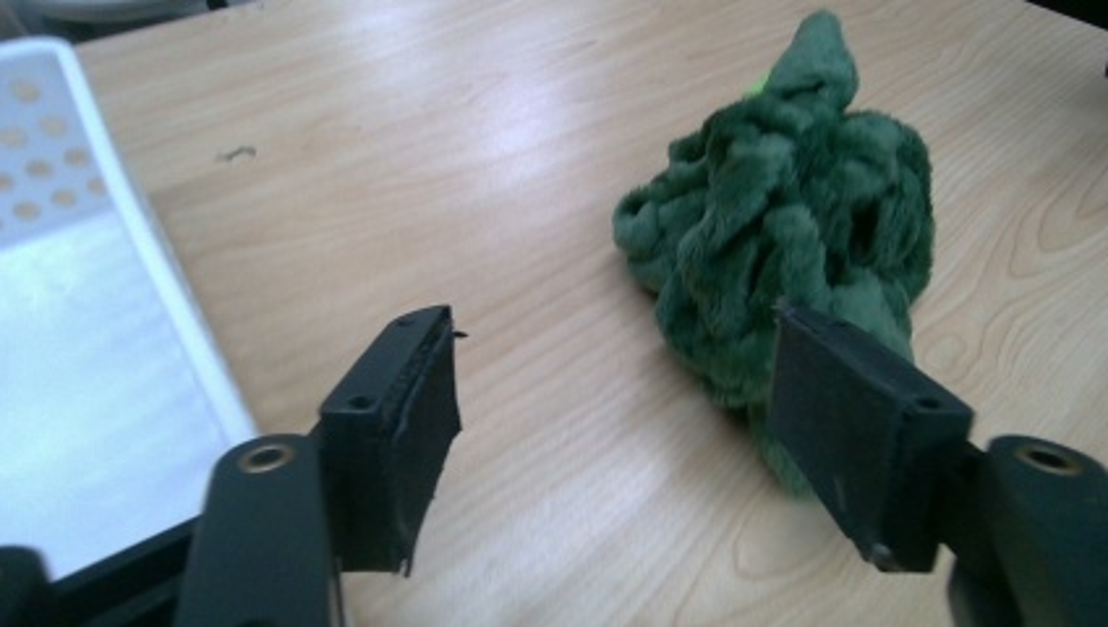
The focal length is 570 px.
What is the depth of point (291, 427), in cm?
20.2
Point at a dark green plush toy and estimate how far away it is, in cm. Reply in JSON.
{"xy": [782, 212], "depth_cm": 16.0}
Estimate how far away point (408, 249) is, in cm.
25.8
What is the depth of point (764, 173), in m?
0.162
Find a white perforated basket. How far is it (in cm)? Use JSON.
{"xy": [124, 416], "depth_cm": 20.2}
